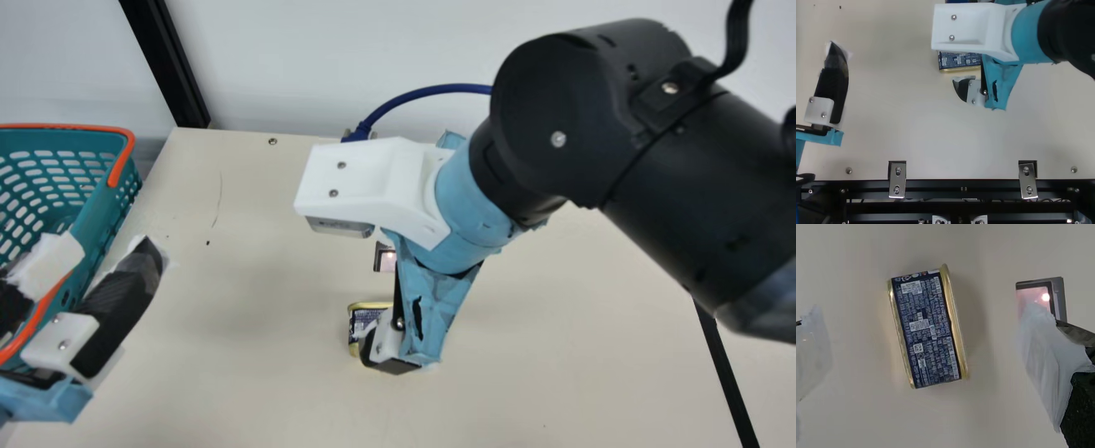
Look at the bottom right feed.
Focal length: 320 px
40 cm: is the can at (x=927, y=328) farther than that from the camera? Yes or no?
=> No.
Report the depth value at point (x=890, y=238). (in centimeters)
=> Roughly 28.9 cm.
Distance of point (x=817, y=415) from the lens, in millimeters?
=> I'd estimate 294 mm.
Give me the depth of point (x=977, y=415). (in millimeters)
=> 319 mm from the camera.
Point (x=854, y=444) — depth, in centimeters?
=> It's roughly 30.2 cm from the lens.
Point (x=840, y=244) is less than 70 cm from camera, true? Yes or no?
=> Yes.
